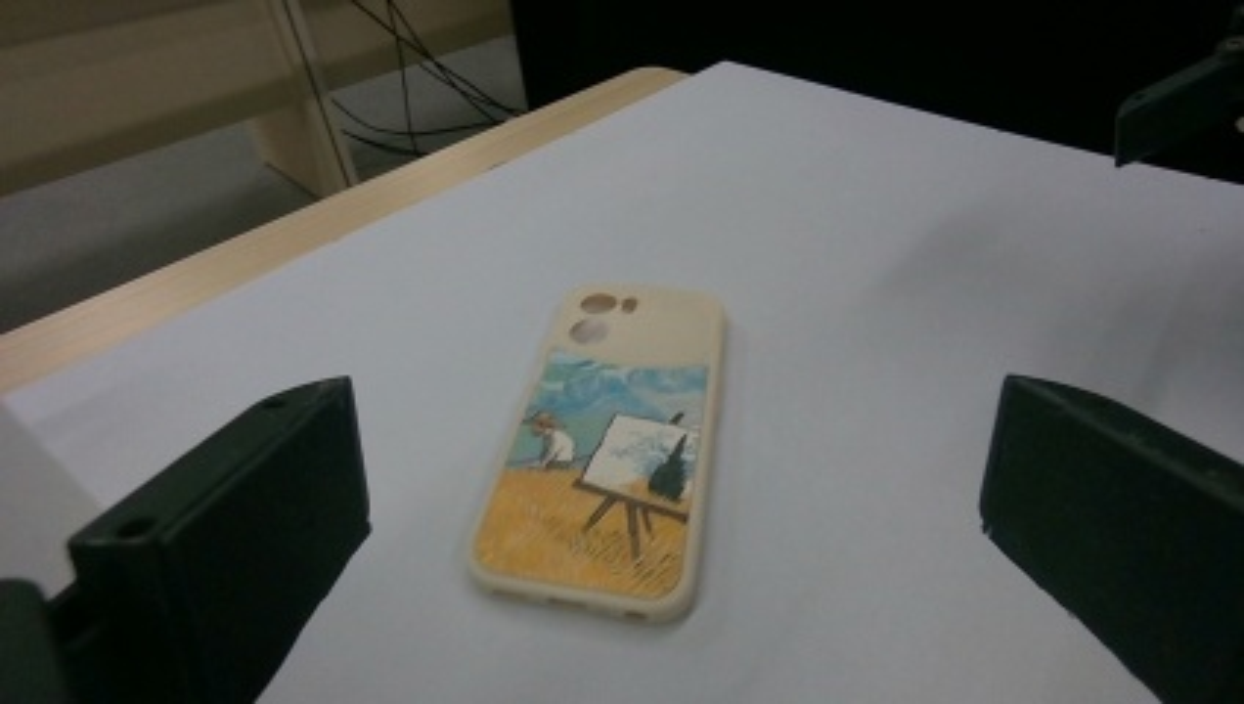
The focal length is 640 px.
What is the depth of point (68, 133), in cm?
125.0
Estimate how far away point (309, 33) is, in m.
1.425
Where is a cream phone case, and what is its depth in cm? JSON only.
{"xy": [588, 529], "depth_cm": 23.0}
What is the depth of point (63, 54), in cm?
118.2
